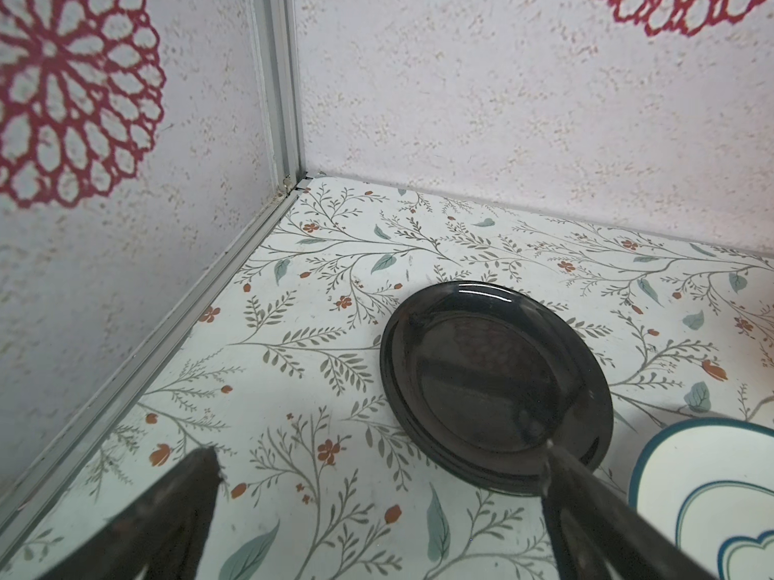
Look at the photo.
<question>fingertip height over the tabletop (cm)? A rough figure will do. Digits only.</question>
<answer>11</answer>
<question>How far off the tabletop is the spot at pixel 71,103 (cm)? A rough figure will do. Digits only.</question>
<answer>13</answer>
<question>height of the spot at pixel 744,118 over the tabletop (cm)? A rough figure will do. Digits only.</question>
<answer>11</answer>
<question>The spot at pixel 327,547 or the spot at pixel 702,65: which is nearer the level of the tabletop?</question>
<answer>spot at pixel 327,547</answer>
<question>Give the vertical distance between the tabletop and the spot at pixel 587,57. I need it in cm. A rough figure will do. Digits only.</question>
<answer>14</answer>
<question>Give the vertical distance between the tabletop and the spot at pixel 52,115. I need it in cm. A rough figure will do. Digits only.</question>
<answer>13</answer>
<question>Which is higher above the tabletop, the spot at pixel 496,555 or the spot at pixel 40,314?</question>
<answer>spot at pixel 40,314</answer>
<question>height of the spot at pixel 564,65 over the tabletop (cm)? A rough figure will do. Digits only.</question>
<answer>14</answer>
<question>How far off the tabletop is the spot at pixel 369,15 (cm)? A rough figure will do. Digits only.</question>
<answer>16</answer>
